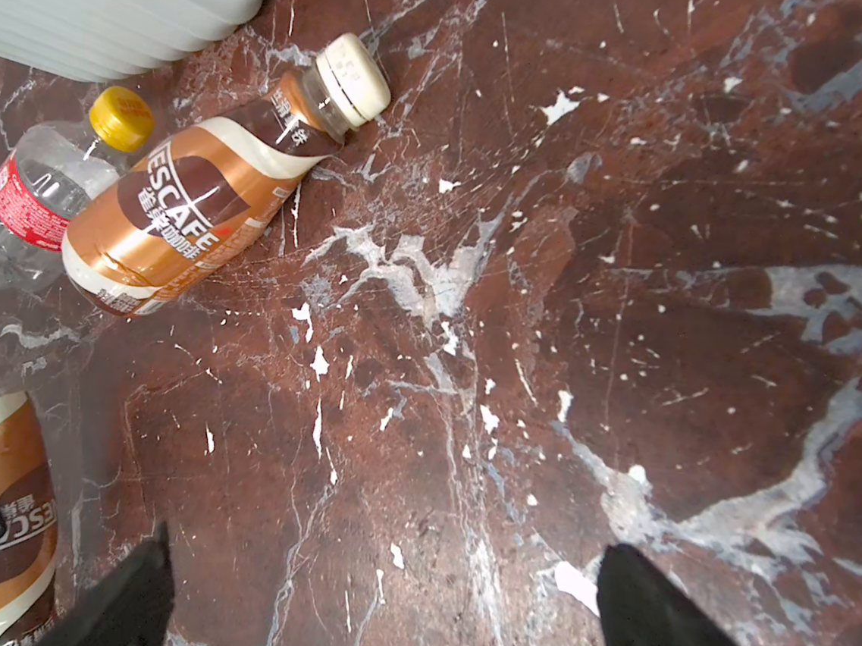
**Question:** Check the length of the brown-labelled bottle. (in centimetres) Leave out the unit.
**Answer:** 16.2

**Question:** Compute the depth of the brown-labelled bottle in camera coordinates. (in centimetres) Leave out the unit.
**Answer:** 21.8

